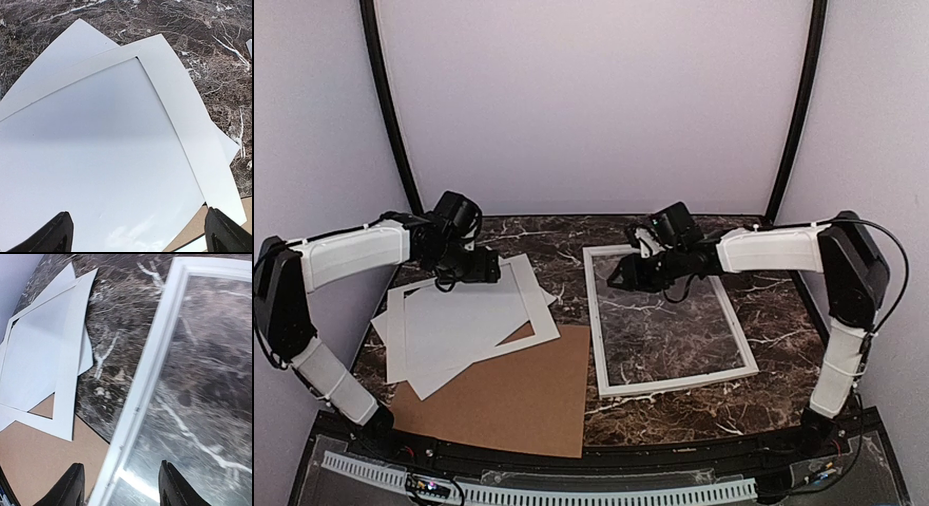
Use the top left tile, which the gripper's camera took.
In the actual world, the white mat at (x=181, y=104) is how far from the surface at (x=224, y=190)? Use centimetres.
~12.9 centimetres
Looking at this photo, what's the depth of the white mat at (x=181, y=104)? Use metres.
It's 0.220 metres away.
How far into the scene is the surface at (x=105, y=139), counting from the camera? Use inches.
It's 8.3 inches away.
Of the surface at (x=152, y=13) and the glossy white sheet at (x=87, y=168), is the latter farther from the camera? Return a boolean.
False
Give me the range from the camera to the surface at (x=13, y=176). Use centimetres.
Its depth is about 19.8 centimetres.
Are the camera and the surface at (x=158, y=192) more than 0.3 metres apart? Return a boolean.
False
